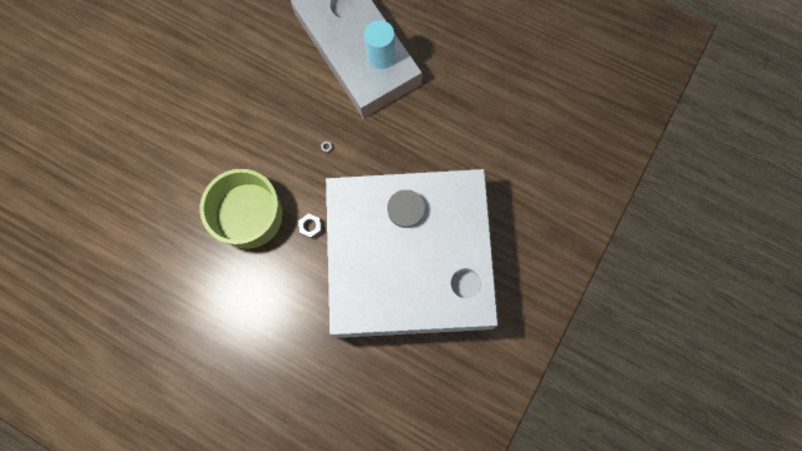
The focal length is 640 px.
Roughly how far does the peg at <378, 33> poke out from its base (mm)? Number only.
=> 41
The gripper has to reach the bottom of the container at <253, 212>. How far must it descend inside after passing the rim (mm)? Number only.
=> 29
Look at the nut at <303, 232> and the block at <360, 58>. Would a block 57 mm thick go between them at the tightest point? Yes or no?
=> Yes
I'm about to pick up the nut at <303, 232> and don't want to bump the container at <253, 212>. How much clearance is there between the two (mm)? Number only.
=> 17
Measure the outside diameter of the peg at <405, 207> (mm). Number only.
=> 32
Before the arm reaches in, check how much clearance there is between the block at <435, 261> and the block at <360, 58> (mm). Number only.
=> 72
